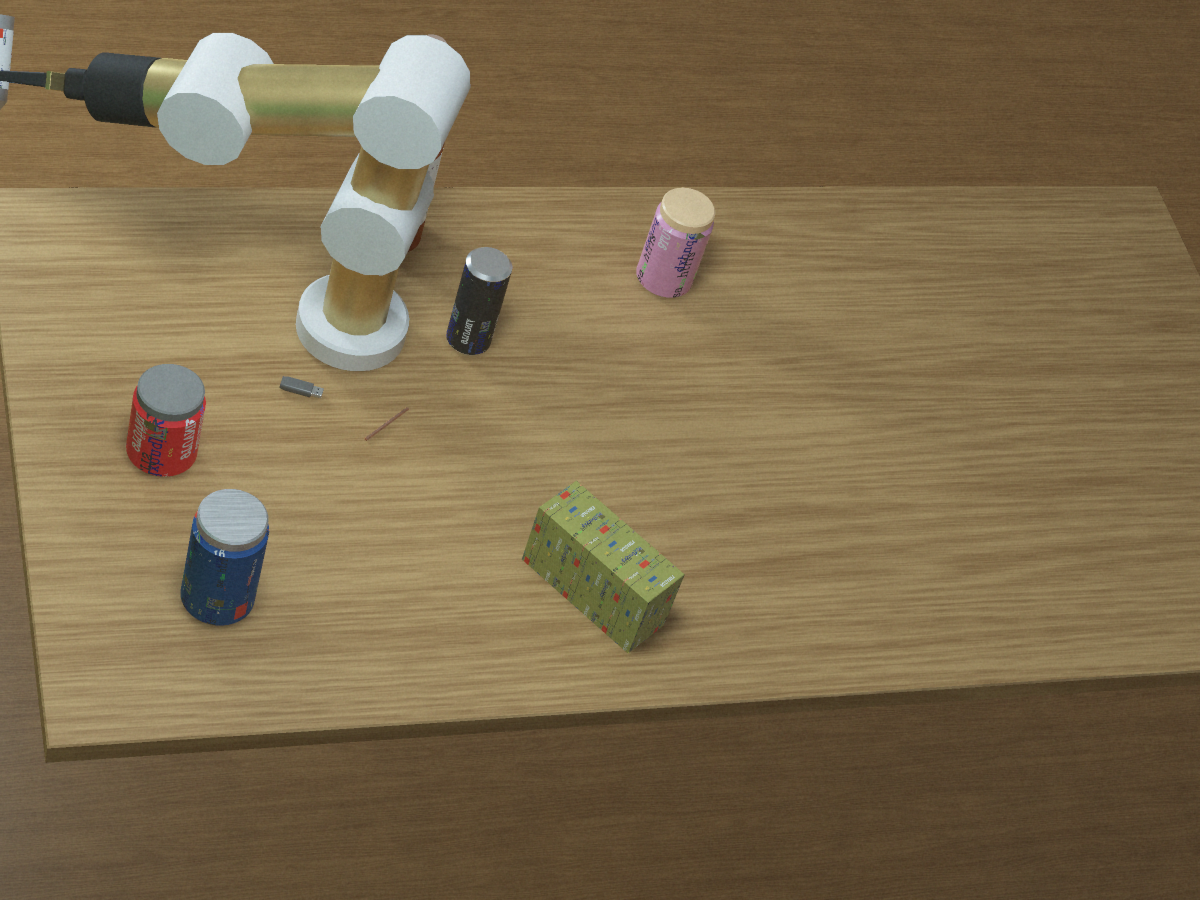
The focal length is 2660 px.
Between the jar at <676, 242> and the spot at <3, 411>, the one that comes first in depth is the jar at <676, 242>.
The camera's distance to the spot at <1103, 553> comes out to 3.1 m.
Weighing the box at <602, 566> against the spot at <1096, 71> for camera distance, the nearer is the box at <602, 566>.
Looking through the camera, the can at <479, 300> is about 3.0 m away.
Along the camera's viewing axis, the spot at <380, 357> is 3.0 m out.
